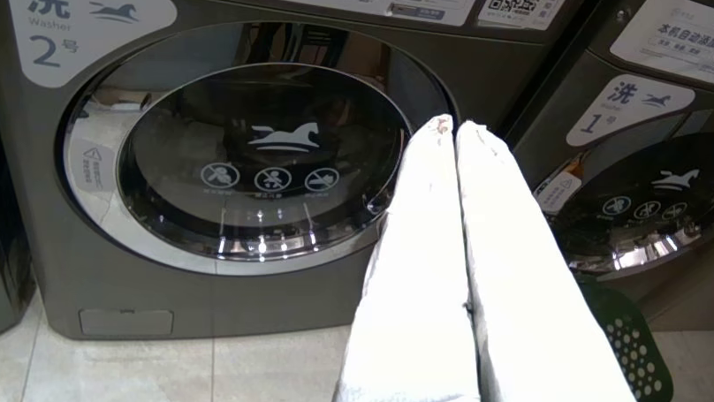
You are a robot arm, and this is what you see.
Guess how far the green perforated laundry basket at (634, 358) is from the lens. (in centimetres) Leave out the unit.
121.6

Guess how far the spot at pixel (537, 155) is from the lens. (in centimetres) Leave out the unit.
89.2

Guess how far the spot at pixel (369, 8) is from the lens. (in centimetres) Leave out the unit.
61.9

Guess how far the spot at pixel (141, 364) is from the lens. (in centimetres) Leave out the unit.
118.3

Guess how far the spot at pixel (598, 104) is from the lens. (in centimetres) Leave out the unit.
79.6

